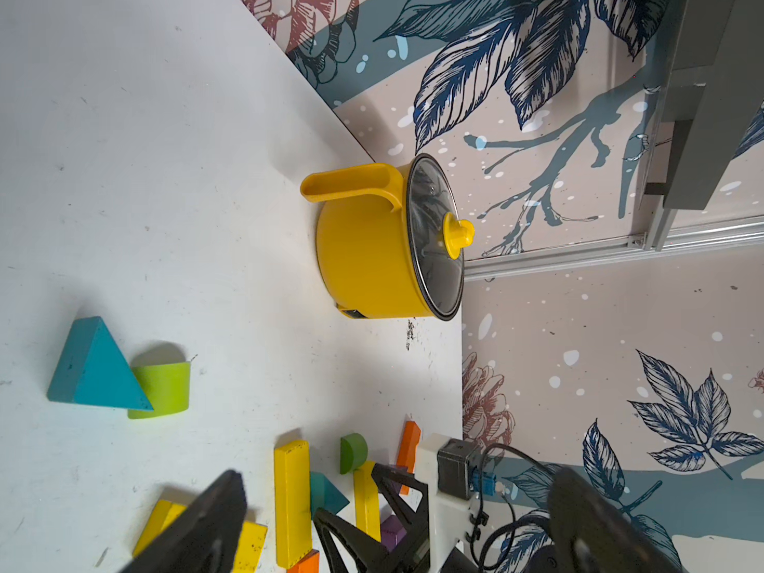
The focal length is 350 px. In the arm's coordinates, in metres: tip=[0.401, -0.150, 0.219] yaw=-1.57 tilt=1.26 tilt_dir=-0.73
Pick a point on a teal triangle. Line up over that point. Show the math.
Teal triangle: pixel (94, 379)
Spot straight below the gripper: (43, 449)
Error right in the picture ≈ 0.001 m
Error up in the picture ≈ 0.032 m
Picture right, in the arm's axes = (cos(yaw), sin(yaw)) = (cos(-1.57), sin(-1.57)) = (0.001, -1.000)
Picture up, in the arm's axes = (-sin(yaw), cos(yaw)) = (1.000, 0.001)
Move = error right × picture right + error up × picture up = 0.001 × (0.001, -1.000) + 0.032 × (1.000, 0.001) = (0.032, -0.001) m
Target = tip + move = (0.401, -0.150) + (0.032, -0.001) = (0.433, -0.151) m
Distance to move = √(0.032² + (-0.001)²) = 0.032 m
Lined up to begin with (within 0.02 m)? 0.032 ≥ 0.02, so no
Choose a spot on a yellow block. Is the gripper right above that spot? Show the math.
Yellow block: pixel (292, 475)
Spot straight below the gripper: (43, 449)
Error right in the picture ≈ 0.171 m
Error up in the picture ≈ -0.033 m
Picture right, in the arm's axes = (cos(yaw), sin(yaw)) = (cos(-1.57), sin(-1.57)) = (0.001, -1.000)
Picture up, in the arm's axes = (-sin(yaw), cos(yaw)) = (1.000, 0.001)
Move = error right × picture right + error up × picture up = 0.171 × (0.001, -1.000) + (-0.033) × (1.000, 0.001) = (-0.033, -0.171) m
Target = tip + move = (0.401, -0.150) + (-0.033, -0.171) = (0.368, -0.321) m
Distance to move = √((-0.033)² + (-0.171)²) = 0.174 m
Lined up (within 0.02 m)? 0.174 ≥ 0.02, so no
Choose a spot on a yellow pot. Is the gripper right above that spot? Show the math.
Yellow pot: pixel (393, 236)
Spot straight below the gripper: (43, 449)
Error right in the picture ≈ 0.174 m
Error up in the picture ≈ 0.163 m
Picture right, in the arm's axes = (cos(yaw), sin(yaw)) = (cos(-1.57), sin(-1.57)) = (0.001, -1.000)
Picture up, in the arm's axes = (-sin(yaw), cos(yaw)) = (1.000, 0.001)
Move = error right × picture right + error up × picture up = 0.174 × (0.001, -1.000) + 0.163 × (1.000, 0.001) = (0.163, -0.174) m
Target = tip + move = (0.401, -0.150) + (0.163, -0.174) = (0.564, -0.324) m
Distance to move = √(0.163² + (-0.174)²) = 0.238 m
Lined up (within 0.02 m)? 0.238 ≥ 0.02, so no
